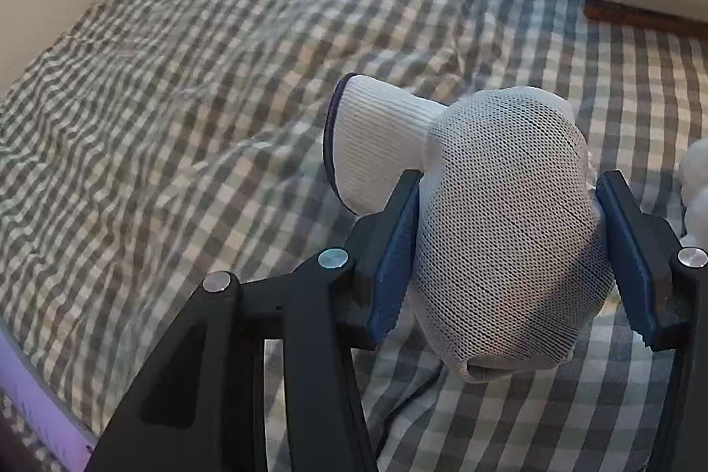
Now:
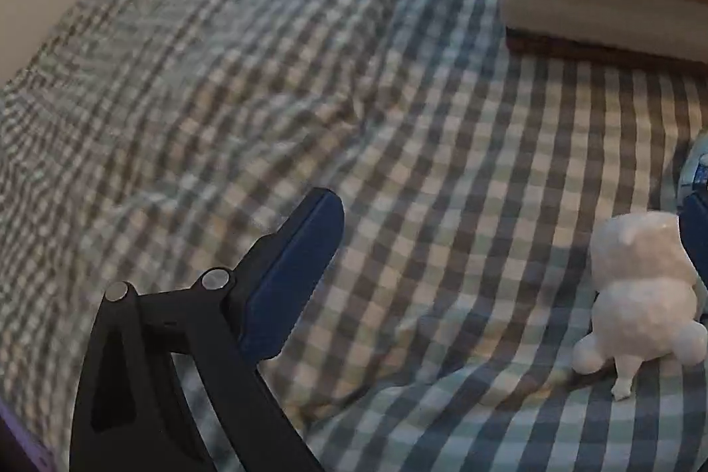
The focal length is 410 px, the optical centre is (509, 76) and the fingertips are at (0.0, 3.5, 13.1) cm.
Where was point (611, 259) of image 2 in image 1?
[703, 170]
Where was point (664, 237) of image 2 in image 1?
out of view
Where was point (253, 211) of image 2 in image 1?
[376, 150]
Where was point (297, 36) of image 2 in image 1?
out of view
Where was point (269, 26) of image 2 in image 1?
out of view
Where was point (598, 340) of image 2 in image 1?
[696, 237]
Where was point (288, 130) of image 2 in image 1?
[404, 79]
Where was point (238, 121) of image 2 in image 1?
[345, 73]
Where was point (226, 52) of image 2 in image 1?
[324, 11]
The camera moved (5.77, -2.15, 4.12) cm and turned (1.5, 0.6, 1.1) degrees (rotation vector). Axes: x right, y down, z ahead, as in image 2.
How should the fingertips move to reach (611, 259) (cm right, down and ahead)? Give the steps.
Same point in image 1: (703, 170)
Lens distortion: too large to triangulate
Depth by eye: about 15.1 cm
Right of the camera: about 4.1 cm
Down from the camera: about 7.4 cm
From the fingertips = (right, down, depth) - fingertips = (4.1, 7.4, 15.1) - (0.0, 3.5, 13.1) = (4.1, 3.9, 2.0) cm
Would the fingertips close on that exact spot? no
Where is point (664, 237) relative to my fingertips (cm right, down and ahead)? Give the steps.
Same point in image 1: out of view, so can't triangulate
Depth by eye: about 14.7 cm
Right of the camera: about 6.2 cm
Down from the camera: about 6.5 cm
From the fingertips = (right, down, depth) - fingertips = (6.2, 6.5, 14.7) - (0.0, 3.5, 13.1) = (6.2, 3.0, 1.6) cm
Would the fingertips close on that exact spot? no
